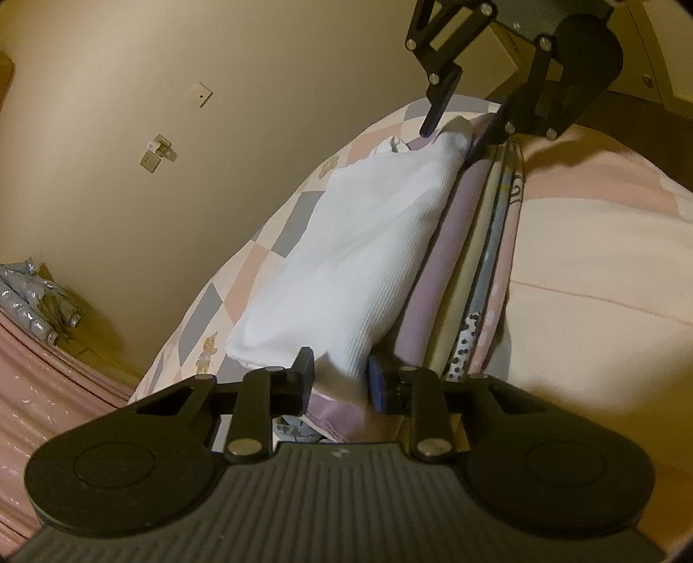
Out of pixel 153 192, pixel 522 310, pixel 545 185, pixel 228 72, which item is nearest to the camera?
pixel 522 310

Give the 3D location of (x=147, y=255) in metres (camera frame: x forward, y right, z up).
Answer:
(1.564, -1.083, 0.115)

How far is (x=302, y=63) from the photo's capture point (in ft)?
4.065

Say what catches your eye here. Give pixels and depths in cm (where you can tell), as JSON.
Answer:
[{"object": "checked bedspread", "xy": [260, 242]}, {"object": "folded white ribbed garment", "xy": [359, 242], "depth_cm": 19.3}]

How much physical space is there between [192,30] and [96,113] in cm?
64.1

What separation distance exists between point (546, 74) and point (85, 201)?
6.432ft

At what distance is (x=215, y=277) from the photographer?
2.231 ft

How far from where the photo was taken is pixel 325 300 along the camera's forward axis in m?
0.176

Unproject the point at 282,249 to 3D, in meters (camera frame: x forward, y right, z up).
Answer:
(0.471, -0.086, 0.040)

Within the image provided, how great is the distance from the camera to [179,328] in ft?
2.207

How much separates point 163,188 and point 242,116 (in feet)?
1.784

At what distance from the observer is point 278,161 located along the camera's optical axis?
4.833 feet

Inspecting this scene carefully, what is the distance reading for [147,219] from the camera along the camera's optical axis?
57.82 inches

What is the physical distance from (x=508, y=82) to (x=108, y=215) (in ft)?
7.590

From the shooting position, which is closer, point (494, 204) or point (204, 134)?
point (494, 204)

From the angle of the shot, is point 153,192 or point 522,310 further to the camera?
point 153,192

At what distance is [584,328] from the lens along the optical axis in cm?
11.5

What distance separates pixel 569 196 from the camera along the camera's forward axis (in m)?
0.153
